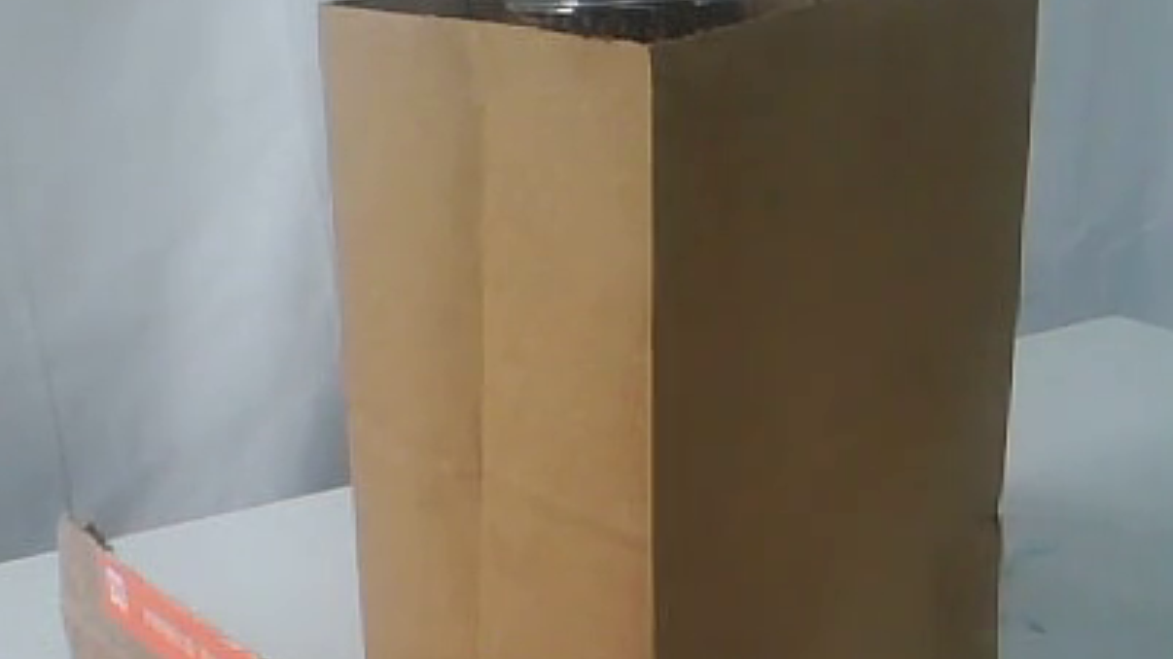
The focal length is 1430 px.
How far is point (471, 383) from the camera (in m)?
0.417
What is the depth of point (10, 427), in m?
0.818
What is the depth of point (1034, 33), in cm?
44.4
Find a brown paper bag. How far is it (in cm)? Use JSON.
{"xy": [684, 290], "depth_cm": 35.5}
